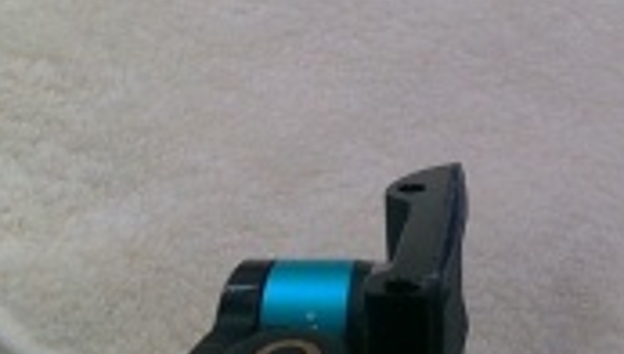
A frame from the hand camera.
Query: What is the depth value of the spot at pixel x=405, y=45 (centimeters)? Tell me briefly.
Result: Looking through the camera, the spot at pixel x=405, y=45 is about 19.1 centimeters away.
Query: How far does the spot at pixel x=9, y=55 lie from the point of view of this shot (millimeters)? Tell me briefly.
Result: In this image, the depth of the spot at pixel x=9, y=55 is roughly 201 millimeters.
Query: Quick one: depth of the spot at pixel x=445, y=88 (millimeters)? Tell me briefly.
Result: The camera is separated from the spot at pixel x=445, y=88 by 181 millimeters.
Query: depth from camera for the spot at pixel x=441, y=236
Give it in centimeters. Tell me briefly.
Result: The range from the camera to the spot at pixel x=441, y=236 is 8.3 centimeters.
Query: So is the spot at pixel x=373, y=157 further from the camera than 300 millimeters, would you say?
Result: No.
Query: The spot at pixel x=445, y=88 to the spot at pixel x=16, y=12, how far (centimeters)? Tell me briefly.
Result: The distance from the spot at pixel x=445, y=88 to the spot at pixel x=16, y=12 is 10.6 centimeters.
